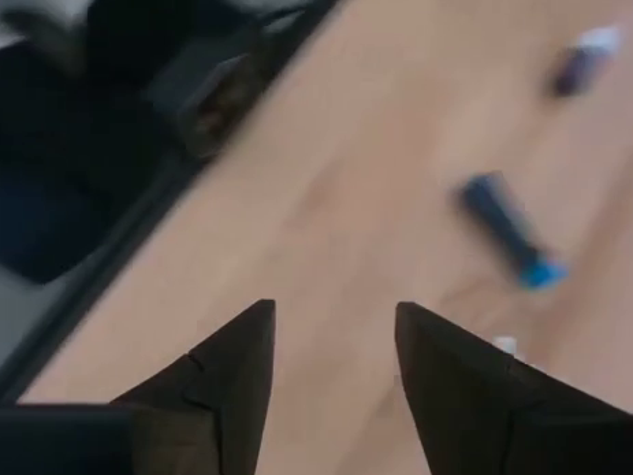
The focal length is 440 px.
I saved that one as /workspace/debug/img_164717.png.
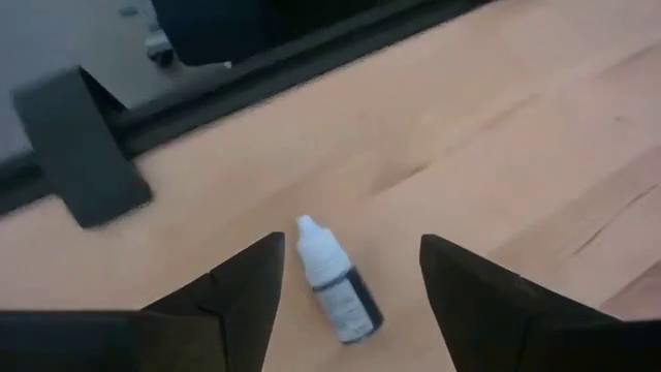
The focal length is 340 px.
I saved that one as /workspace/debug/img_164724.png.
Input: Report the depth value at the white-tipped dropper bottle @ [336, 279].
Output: roughly 4.7 in
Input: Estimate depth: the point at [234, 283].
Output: roughly 2.7 in
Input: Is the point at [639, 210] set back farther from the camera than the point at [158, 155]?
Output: yep
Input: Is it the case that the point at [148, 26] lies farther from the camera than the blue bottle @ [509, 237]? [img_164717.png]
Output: yep
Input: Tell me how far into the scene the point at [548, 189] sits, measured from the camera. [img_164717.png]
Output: roughly 9.9 in
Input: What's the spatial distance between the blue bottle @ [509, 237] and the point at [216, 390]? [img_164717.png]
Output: roughly 8.0 in
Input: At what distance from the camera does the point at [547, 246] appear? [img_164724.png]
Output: roughly 6.0 in
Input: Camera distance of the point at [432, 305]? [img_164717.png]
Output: roughly 9.2 in
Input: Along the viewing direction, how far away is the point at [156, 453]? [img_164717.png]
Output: roughly 1.6 in
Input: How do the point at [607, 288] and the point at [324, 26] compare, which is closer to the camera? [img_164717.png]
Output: the point at [607, 288]
